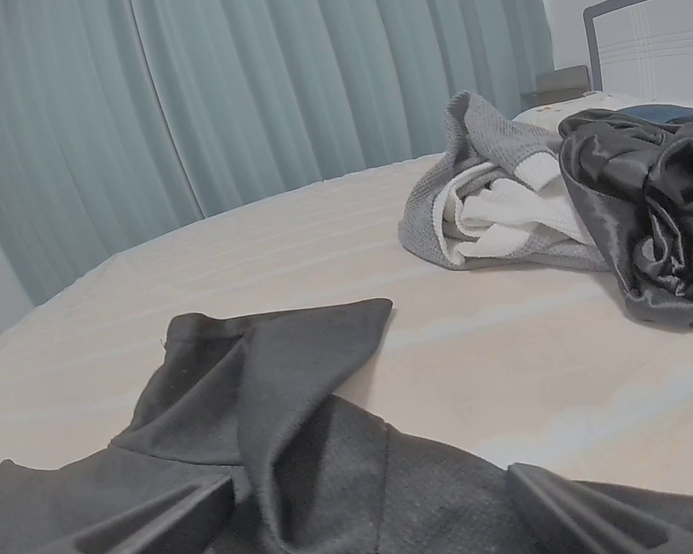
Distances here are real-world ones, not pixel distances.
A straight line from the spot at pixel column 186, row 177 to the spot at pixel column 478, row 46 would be 142cm long.
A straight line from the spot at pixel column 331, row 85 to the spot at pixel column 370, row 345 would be 133cm long.
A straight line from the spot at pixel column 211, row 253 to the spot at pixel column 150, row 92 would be 127cm long.
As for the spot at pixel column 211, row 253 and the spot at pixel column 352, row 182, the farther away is the spot at pixel column 352, row 182.
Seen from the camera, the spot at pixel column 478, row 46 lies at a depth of 113cm.
